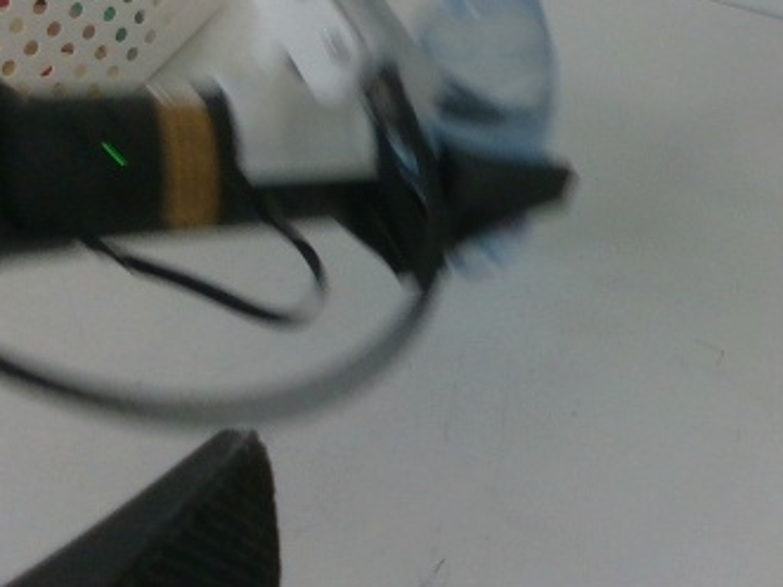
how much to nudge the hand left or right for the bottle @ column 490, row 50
The arm's lateral step to align the jaws with the bottle @ column 490, row 50 is 27 millimeters left.
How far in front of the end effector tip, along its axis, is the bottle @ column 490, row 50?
Along the gripper's pointing direction, the bottle @ column 490, row 50 lies ahead of the fingertips by 304 millimeters.
